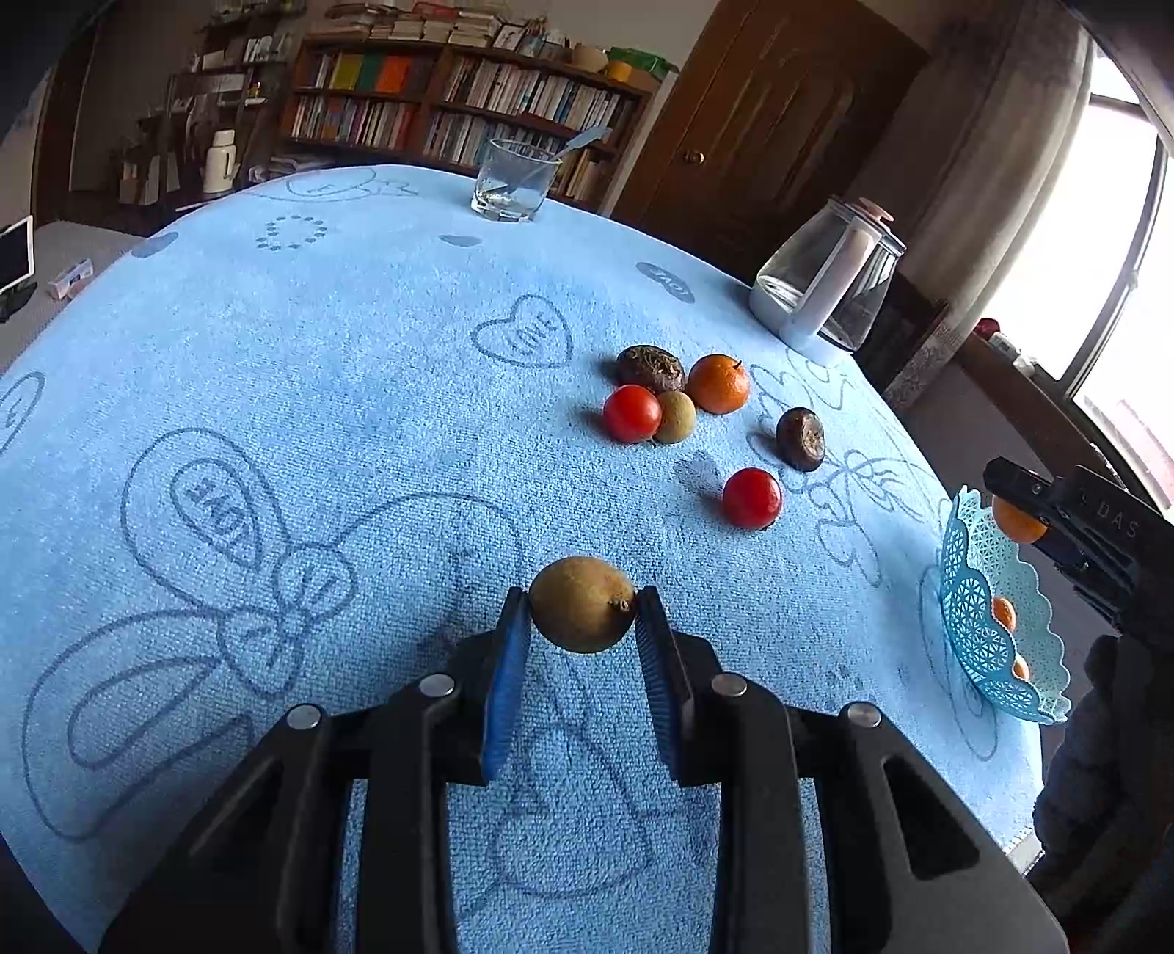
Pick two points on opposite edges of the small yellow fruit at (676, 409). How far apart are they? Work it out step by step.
Real span ≈ 2.8 cm
Edge pixels: (672, 444), (679, 391)
Span in pixels = √((679 - 672)² + (444 - 391)²) = 53 px
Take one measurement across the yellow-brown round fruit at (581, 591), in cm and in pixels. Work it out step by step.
Real span ≈ 2.6 cm
Edge pixels: (581, 555), (581, 654)
Span in pixels = 654 - 555 = 99 px
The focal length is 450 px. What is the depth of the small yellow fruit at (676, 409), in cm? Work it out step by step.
Depth = focal length · real span / span in pixels = 450 · 2.8 / 53 = 23.8 cm
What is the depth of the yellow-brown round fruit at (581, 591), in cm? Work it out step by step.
Depth = focal length · real span / span in pixels = 450 · 2.6 / 99 = 11.8 cm
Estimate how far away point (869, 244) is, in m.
0.33
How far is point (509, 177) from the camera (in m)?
0.35
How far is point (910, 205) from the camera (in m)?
0.92
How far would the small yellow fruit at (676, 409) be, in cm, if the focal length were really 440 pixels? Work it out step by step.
Depth = focal length · real span / span in pixels = 440 · 2.8 / 53 = 23.2 cm
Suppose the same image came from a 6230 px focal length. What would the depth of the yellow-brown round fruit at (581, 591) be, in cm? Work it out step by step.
Depth = focal length · real span / span in pixels = 6230 · 2.6 / 99 = 163.6 cm
